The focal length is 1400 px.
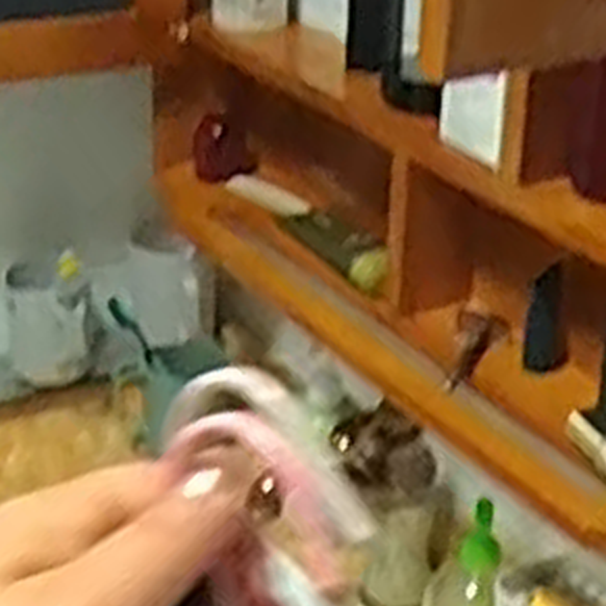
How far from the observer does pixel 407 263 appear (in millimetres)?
1070

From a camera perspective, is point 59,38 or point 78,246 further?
point 78,246

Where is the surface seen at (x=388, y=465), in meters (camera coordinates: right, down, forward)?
(0.072, 0.136, 1.172)

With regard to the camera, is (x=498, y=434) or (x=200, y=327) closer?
(x=498, y=434)

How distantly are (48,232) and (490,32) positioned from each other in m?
0.956

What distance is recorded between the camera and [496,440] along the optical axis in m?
1.014

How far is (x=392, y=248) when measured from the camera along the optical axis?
106.9cm

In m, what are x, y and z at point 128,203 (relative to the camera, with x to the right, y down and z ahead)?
(-0.180, -0.103, 1.447)

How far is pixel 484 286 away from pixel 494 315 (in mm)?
27

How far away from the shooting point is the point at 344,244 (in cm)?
114.7

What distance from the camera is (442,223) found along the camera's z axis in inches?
41.87

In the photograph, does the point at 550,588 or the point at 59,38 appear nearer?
the point at 550,588

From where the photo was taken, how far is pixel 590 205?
34.86 inches

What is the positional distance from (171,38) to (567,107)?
0.546 meters

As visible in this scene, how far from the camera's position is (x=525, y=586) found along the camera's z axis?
1038mm

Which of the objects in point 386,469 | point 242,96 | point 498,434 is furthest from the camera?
point 242,96

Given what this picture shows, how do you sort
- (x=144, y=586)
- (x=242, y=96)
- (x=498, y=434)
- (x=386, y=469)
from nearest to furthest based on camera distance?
(x=144, y=586), (x=498, y=434), (x=386, y=469), (x=242, y=96)

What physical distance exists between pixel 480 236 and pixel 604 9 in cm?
54.7

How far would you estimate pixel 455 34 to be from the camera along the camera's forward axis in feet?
1.711

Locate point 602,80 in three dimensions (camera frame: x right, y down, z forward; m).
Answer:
(0.182, -0.135, 0.850)

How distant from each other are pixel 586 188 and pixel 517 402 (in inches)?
7.85

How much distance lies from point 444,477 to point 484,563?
5.30 inches

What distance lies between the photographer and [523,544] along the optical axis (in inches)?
46.16
